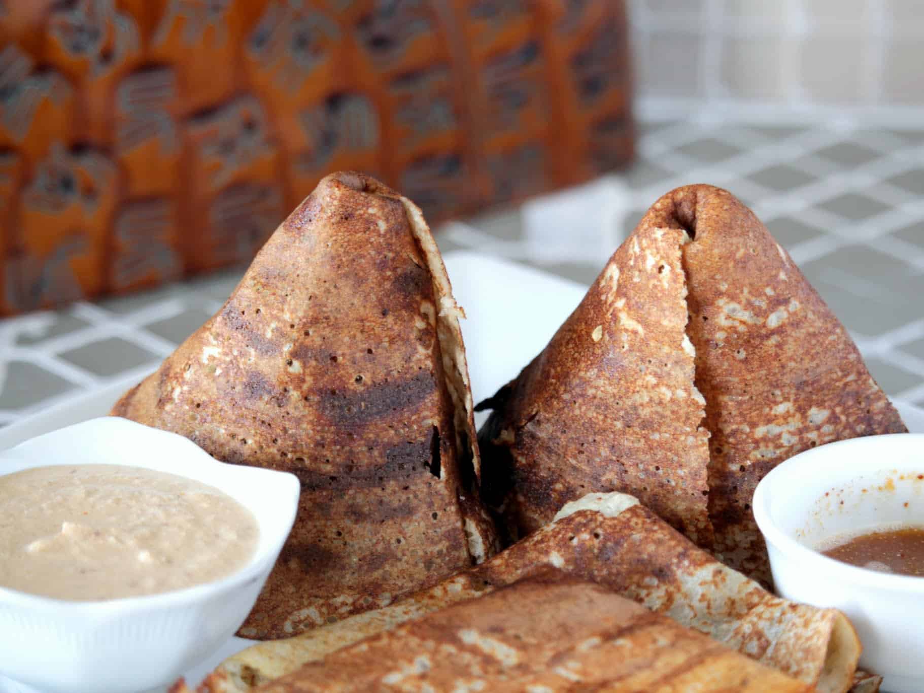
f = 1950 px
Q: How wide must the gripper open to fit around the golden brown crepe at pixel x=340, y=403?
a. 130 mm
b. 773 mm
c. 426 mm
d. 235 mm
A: a
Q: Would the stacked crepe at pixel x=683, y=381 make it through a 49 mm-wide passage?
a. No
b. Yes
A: a
